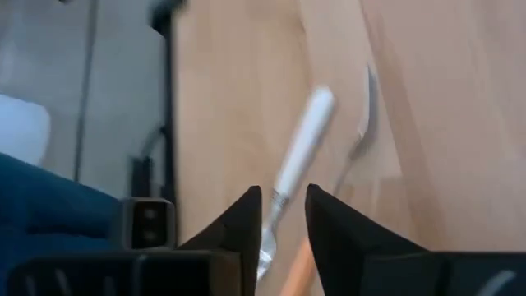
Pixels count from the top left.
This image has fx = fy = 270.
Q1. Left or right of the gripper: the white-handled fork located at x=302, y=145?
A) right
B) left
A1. A) right

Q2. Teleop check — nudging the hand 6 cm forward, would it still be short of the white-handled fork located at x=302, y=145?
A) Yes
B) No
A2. A) Yes

